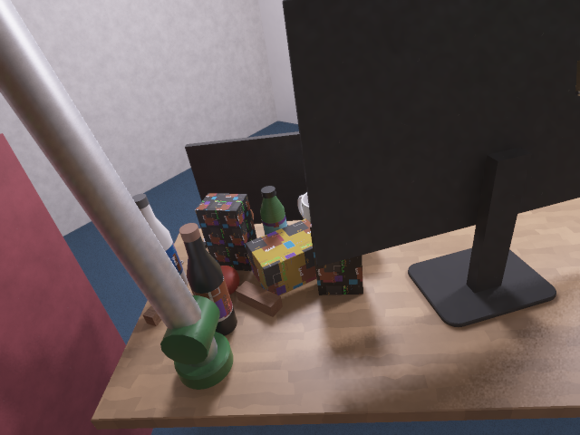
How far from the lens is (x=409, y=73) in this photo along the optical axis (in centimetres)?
49.2

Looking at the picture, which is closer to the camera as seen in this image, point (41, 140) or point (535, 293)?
point (41, 140)

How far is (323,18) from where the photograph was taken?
0.435 metres

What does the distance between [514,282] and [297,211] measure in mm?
688

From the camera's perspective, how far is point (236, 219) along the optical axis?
2.586 ft

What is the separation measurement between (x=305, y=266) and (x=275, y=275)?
0.226ft

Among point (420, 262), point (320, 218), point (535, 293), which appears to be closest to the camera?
point (320, 218)

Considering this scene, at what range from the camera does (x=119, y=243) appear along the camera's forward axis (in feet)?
1.621

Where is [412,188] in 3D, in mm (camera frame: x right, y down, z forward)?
(187, -43, 589)

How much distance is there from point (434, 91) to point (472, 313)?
1.298 ft

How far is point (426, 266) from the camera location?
78.8 cm

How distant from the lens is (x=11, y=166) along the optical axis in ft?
3.069

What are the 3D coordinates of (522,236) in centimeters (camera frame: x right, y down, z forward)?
(50.4, 4.0, 84.0)

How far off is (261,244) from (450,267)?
386 millimetres

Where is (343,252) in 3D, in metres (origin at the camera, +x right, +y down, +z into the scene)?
(0.087, 0.056, 0.624)

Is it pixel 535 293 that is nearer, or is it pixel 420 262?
pixel 535 293

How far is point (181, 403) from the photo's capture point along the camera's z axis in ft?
2.043

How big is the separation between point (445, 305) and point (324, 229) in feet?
0.948

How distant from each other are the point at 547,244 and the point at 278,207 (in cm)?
56.8

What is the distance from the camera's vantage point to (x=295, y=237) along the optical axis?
807 millimetres

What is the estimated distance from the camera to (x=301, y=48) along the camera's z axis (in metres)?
0.446

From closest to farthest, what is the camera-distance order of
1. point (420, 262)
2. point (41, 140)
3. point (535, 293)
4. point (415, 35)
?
1. point (41, 140)
2. point (415, 35)
3. point (535, 293)
4. point (420, 262)
